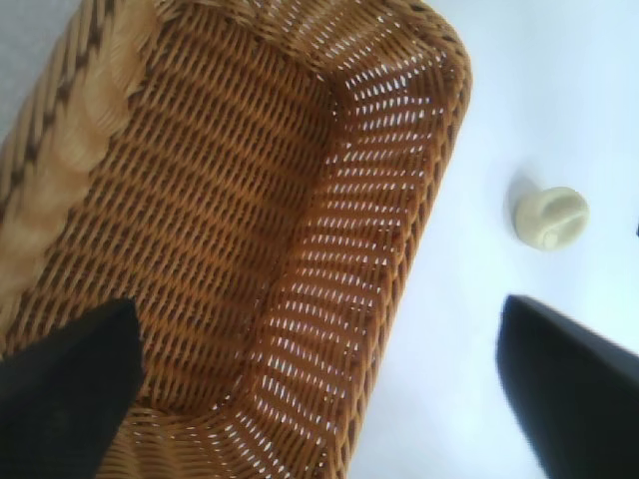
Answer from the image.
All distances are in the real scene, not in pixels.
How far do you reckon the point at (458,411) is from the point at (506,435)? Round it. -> 7 cm.
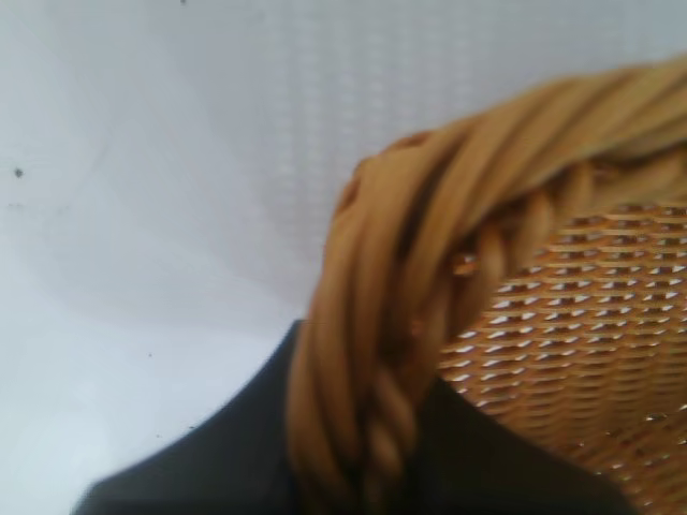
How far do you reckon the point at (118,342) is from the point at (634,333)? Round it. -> 19 cm.
